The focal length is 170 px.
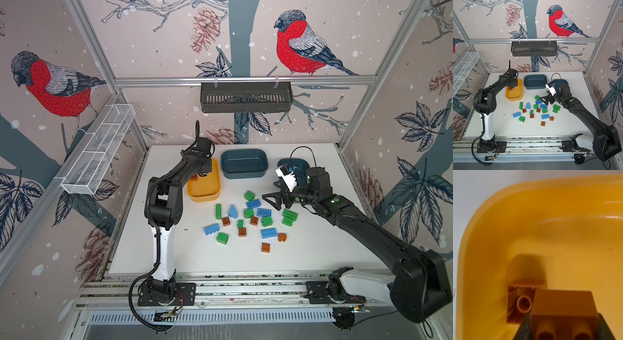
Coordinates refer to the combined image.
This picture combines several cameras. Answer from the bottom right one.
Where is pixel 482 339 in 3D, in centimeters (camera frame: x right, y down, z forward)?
(-3.9, 5.6, 14.4)

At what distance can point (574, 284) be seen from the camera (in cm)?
16.5

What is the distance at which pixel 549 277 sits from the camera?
171mm

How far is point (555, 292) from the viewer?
0.10 metres

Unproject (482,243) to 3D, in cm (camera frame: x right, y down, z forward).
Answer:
(-3.9, -0.9, 13.1)

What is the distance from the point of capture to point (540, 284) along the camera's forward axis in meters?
0.16

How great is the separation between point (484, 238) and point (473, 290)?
3.4cm

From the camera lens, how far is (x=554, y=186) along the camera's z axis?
10.1 cm

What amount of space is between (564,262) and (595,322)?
0.285 feet

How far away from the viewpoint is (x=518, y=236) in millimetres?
168

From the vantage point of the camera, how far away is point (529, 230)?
0.17 meters

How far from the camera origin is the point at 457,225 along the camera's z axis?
200mm

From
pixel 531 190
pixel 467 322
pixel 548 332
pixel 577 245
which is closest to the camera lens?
pixel 548 332

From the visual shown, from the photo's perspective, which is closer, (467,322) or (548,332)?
(548,332)

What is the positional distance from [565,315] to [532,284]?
0.07 meters

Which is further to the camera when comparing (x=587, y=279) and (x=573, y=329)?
(x=587, y=279)

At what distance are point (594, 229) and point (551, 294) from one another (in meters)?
0.09
